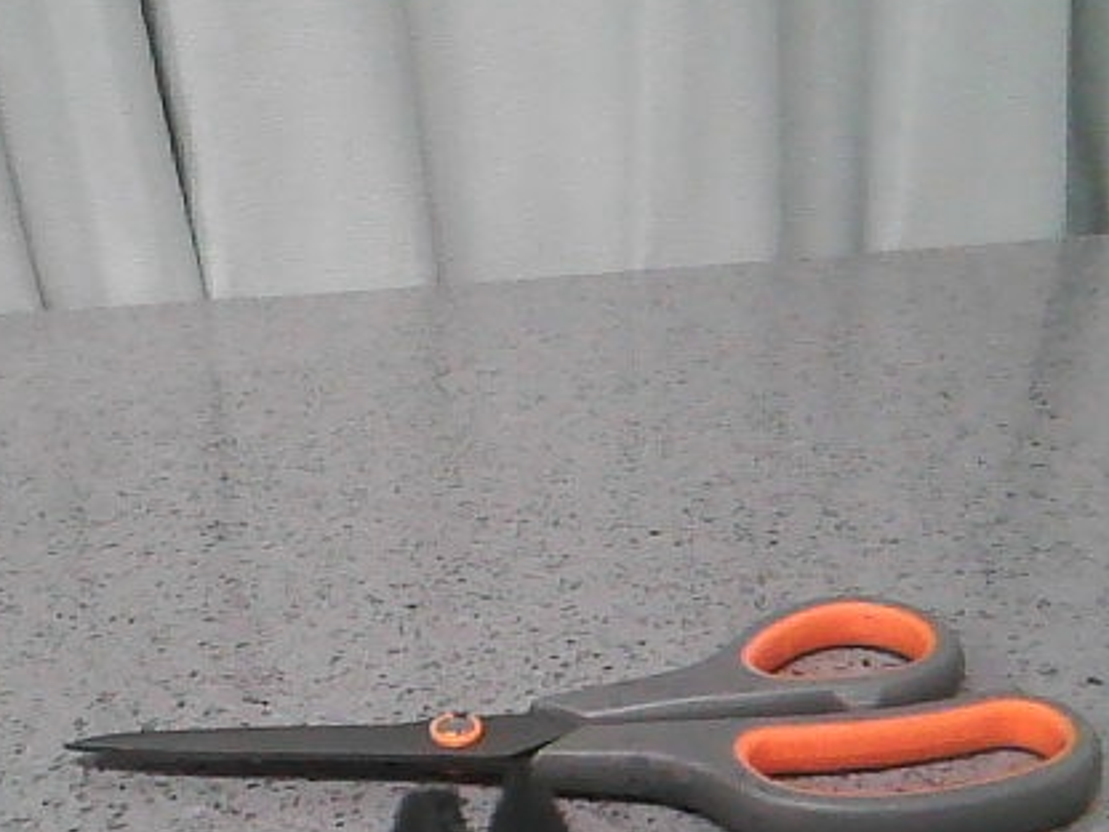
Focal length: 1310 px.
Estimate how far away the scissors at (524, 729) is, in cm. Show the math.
True size ≈ 17.5 cm
Edge pixels: (203, 729), (1091, 729)
Size in pixels = 1091 − 203 = 888 px
Depth = focal length × true size / size in pixels = 1310 × 17.5 / 888 = 25.8 cm
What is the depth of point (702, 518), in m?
0.366
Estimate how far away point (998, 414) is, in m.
0.422
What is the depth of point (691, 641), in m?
0.308
